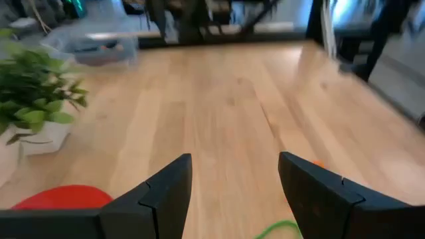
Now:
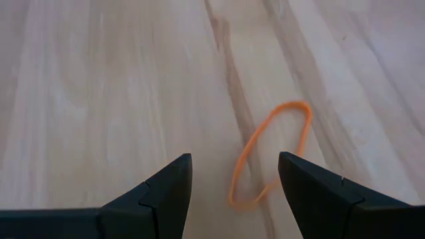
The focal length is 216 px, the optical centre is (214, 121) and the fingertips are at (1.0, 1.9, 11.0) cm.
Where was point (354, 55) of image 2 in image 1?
[347, 145]
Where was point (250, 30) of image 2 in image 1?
[290, 130]
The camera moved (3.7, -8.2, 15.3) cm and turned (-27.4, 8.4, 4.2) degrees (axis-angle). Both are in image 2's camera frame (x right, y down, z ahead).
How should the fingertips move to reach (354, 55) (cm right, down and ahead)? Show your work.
In image 1: (347, 145)
Lens distortion: small
Without the rotation = (347, 145) rotated by (27.4, -8.4, -4.2) degrees = (312, 31)
Disparity in x = 312 − 354 = -42 px
Pixels from centre = 312 − 214 = 98 px
Depth = (focal length × move right − pixels from centre × move ahead) / disparity = (216 × 3.7 − 98 × 15.3) / (-42) = (799.2 − 1499.4) / (-42) = -700.2 / (-42) = 16.7 cm
Right of the camera ≈ 11.0 cm
Down from the camera ≈ -5.2 cm
From the fingertips = (right, down, depth) − fingertips = (11.0, -5.2, 16.7) − (1.0, 1.9, 11.0) = (10.0, -7.1, 5.7) cm
Between the fingers? no
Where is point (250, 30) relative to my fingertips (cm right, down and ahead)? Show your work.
In image 1: (290, 130)
Lens distortion: small, but the point shifts too little to triangulate reliably
Estimated depth ≈ 17.2 cm
Right of the camera ≈ 2.9 cm
Down from the camera ≈ -7.4 cm
From the fingertips = (right, down, depth) − fingertips = (2.9, -7.4, 17.2) − (1.0, 1.9, 11.0) = (1.9, -9.3, 6.2) cm
Between the fingers? no
